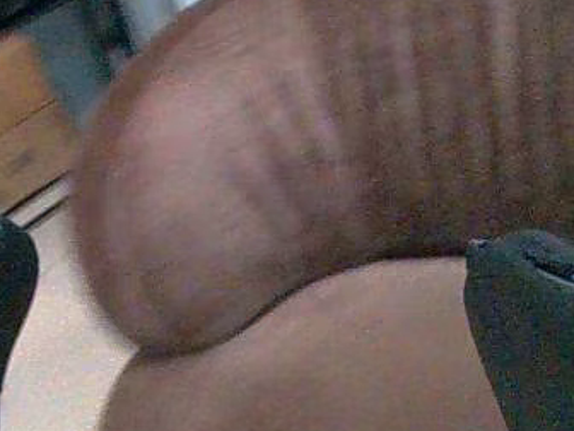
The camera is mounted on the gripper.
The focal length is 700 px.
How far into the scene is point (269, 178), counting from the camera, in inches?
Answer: approximately 30.8 inches
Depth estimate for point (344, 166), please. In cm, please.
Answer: approximately 80.1 centimetres
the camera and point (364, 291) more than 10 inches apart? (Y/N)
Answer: Y
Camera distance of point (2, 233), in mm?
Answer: approximately 86 millimetres
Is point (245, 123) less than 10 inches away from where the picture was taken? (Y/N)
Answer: N
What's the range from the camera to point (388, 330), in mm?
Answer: approximately 719 millimetres
